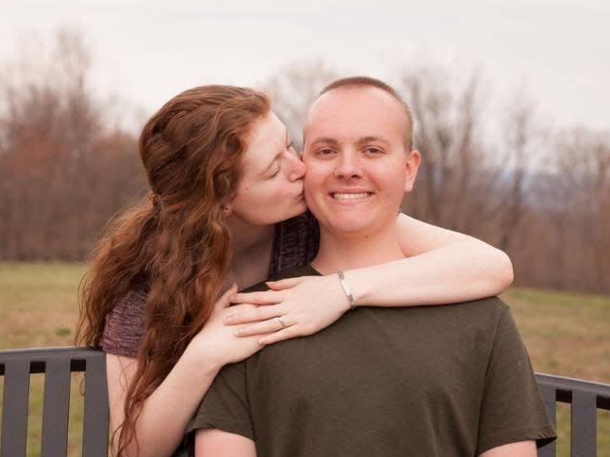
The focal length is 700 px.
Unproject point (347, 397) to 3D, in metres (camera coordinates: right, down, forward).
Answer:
(0.13, 0.50, 2.08)

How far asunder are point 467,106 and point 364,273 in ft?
74.6

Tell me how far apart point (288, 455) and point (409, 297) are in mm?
597

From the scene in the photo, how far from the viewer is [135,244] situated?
2.56m

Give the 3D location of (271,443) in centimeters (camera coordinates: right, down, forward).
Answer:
(-10, 65, 212)

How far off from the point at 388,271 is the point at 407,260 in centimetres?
11

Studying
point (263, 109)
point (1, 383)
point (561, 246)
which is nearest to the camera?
point (263, 109)

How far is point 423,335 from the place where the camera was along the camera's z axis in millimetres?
2160

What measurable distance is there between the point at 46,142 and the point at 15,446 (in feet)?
84.8

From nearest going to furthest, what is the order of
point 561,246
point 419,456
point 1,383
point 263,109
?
point 419,456 < point 263,109 < point 1,383 < point 561,246

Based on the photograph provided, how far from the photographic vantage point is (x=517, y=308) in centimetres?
1292

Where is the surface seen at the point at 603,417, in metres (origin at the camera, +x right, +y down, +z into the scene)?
(2.74, 1.74, 6.40)

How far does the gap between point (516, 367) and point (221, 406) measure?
907 millimetres

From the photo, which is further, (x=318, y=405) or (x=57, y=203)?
(x=57, y=203)

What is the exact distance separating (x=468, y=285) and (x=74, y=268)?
59.3ft

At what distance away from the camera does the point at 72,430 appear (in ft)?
20.3

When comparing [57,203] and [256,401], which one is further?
[57,203]

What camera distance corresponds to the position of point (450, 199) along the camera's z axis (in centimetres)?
2328

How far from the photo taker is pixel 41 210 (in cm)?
2413

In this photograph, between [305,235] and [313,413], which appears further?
[305,235]

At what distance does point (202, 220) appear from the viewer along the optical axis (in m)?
2.39

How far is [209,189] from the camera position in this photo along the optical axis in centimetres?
237

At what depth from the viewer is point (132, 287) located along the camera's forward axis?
2.54m
